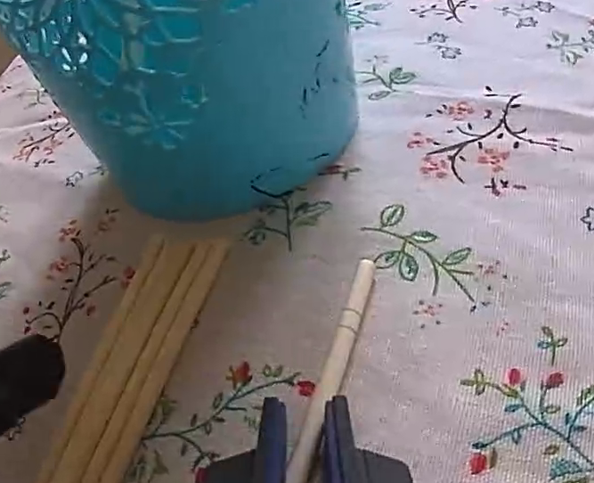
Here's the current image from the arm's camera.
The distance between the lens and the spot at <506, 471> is 4.2 inches.
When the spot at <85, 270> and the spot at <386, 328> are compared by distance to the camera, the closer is the spot at <386, 328>.
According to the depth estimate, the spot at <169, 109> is 5.8 inches from the camera.
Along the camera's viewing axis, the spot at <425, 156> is 7.1 inches out.
